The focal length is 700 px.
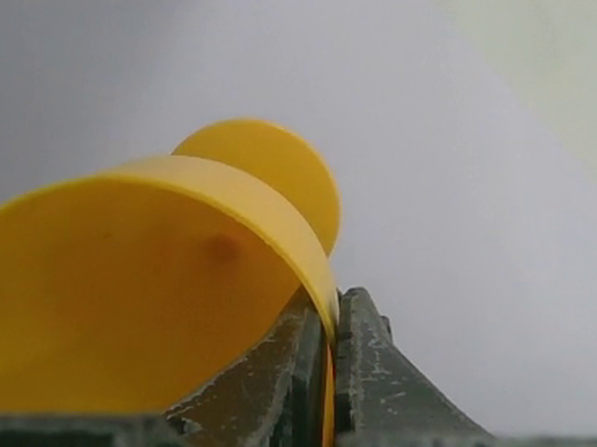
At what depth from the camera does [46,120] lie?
72.4cm

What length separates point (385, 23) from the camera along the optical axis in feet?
2.422

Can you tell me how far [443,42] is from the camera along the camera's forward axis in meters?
0.736

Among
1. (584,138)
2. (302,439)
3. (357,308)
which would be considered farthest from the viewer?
(584,138)

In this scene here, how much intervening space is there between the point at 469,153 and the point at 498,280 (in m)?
0.137

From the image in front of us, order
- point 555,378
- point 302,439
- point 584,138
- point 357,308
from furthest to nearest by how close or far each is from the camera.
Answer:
1. point 584,138
2. point 555,378
3. point 357,308
4. point 302,439

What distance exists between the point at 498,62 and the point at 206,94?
0.361m

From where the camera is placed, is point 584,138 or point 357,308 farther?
point 584,138

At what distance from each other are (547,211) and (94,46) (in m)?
0.496

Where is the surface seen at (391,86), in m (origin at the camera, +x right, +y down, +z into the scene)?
(0.100, -0.144, 0.729)

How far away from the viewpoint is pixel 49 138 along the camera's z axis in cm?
72.2

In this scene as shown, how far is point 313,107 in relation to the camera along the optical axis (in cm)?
72.6

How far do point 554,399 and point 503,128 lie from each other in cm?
28.5

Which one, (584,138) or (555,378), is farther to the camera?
(584,138)

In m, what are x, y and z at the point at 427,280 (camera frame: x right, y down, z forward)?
(0.133, 0.058, 0.703)

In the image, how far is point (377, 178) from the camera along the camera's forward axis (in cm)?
71.7

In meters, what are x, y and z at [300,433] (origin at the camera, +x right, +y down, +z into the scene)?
(0.001, 0.026, 0.086)

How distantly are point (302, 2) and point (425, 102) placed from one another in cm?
16.8

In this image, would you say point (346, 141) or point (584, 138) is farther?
point (584, 138)

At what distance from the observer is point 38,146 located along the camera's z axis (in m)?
0.722

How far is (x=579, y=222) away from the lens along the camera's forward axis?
0.711 metres

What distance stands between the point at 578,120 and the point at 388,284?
1.130ft

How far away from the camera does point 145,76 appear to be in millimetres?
729
